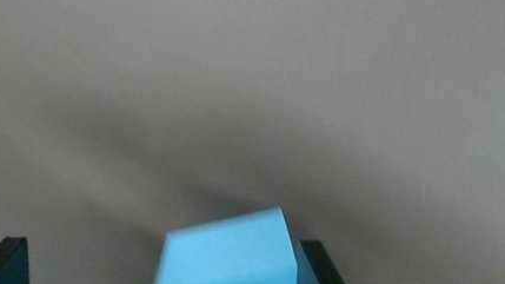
Query: how to center the jaws on the blue block near x=230, y=283? left or right, up or down, how much
No need to be exact.
Result: Getting the TCP in line with the blue block near x=230, y=283 takes 1 inch to the right and 0 inches down.
